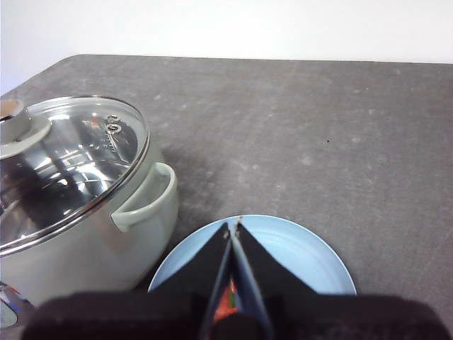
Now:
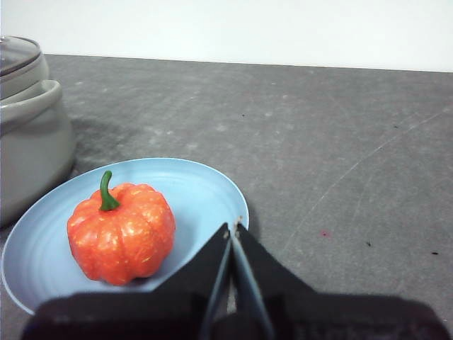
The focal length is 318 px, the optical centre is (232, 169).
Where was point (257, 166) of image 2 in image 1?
[352, 216]
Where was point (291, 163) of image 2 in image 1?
[389, 213]
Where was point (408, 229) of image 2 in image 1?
out of view
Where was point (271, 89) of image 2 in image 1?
[354, 101]
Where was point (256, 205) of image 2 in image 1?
[358, 271]
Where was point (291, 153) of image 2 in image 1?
[388, 199]
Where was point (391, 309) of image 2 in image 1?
on the gripper
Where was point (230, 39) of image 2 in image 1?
[305, 35]
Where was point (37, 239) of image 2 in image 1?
hidden
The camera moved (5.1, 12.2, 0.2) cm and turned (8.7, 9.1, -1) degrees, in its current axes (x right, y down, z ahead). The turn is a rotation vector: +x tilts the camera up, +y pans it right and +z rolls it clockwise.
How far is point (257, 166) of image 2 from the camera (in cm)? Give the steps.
Same point in image 1: (352, 216)
Lens distortion: small
Corrected for the turn = (352, 216) rotated by (-8.7, -9.1, 1) degrees = (299, 265)
Shift in y = 265 − 166 = 99 px
Pixels from centre = 265 − 169 = 96 px
Depth = (focal length × move down − pixels from centre × move ahead) ÷ shift = (318 × 12.2 − 96 × 0.2) ÷ 99 = (3879.6 − 19.2) ÷ 99 = 3860.4 ÷ 99 = 39.0 cm
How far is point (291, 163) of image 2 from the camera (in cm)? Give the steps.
Same point in image 1: (389, 213)
Lens distortion: small
Corrected for the turn = (389, 213) rotated by (-8.7, -9.1, 1) degrees = (333, 262)
Shift in y = 262 − 163 = 99 px
Pixels from centre = 262 − 169 = 93 px
Depth = (focal length × move down − pixels from centre × move ahead) ÷ shift = (318 × 12.2 − 93 × 0.2) ÷ 99 = (3879.6 − 18.6) ÷ 99 = 3861 ÷ 99 = 39.0 cm
